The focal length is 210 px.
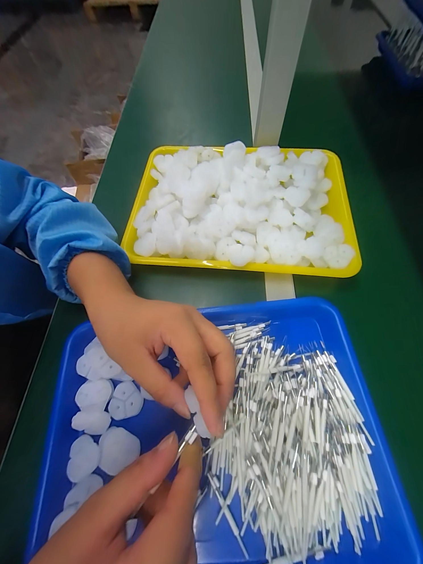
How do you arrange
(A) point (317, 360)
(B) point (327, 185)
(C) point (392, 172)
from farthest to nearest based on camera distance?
1. (C) point (392, 172)
2. (B) point (327, 185)
3. (A) point (317, 360)

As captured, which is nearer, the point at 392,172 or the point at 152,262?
the point at 152,262

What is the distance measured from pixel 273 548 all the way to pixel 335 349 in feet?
0.63

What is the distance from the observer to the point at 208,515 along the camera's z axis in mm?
207

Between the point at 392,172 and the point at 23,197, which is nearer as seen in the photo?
the point at 23,197

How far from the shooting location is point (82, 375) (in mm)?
248

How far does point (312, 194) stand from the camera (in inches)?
12.89

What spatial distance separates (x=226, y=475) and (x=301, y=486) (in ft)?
0.23

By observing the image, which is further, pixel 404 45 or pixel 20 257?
pixel 404 45

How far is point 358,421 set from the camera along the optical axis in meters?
0.21

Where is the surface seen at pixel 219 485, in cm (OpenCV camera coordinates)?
(0.8, 19.9, 20.8)

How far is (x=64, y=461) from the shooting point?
0.717 feet

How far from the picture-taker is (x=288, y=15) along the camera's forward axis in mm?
266

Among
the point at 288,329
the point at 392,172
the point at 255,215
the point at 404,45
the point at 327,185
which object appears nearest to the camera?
the point at 288,329

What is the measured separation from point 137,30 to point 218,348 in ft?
7.58

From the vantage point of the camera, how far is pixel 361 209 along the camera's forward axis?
0.81 metres

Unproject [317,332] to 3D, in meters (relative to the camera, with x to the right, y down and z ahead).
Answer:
(0.133, 0.064, 0.268)

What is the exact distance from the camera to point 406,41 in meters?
0.50

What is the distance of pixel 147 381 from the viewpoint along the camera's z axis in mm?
170

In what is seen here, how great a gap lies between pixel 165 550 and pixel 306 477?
14.0cm

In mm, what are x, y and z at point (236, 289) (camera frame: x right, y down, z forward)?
(36, 11, 315)

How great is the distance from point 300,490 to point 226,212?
1.038ft

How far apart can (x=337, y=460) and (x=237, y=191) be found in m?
0.33
